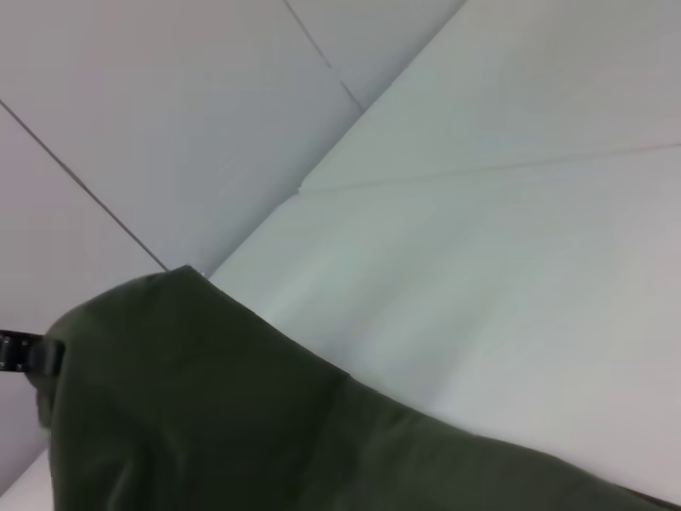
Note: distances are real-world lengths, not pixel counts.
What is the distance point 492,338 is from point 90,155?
0.594m

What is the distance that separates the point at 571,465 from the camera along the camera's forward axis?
300mm

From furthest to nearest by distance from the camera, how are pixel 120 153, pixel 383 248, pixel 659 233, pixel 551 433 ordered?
pixel 120 153
pixel 383 248
pixel 659 233
pixel 551 433

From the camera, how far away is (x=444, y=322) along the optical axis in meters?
0.454

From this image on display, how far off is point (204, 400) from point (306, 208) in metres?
0.446

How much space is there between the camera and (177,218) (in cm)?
86.3

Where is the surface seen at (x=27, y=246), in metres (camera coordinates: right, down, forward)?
(-0.378, -0.015, 0.770)

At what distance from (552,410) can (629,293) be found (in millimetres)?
84

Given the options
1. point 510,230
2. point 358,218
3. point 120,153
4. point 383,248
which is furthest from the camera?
point 120,153

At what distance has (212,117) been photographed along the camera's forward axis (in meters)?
0.882

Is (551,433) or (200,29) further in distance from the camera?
(200,29)

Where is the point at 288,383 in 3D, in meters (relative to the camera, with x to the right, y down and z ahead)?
(-0.039, 0.085, 0.437)

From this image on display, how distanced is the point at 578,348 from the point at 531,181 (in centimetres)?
20.4

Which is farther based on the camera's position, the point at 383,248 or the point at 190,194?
the point at 190,194

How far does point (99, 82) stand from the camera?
802 mm

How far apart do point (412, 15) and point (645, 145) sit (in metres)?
0.666

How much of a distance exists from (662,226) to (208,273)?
24.73 inches

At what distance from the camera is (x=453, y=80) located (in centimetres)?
84.5

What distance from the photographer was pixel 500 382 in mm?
374

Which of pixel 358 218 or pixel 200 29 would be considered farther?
pixel 200 29

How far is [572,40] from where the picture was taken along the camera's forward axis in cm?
69.3

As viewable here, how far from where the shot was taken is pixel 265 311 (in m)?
0.667

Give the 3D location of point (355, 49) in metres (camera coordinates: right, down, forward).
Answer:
(0.014, -0.322, 0.995)
